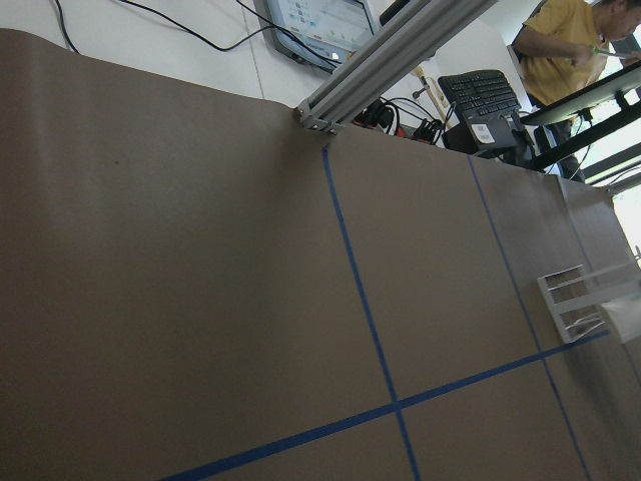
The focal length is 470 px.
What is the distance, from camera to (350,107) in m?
0.609

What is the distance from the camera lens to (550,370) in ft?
2.533

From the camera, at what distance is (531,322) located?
798mm

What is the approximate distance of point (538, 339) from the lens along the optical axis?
31.05 inches

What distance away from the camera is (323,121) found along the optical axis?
62.9 centimetres
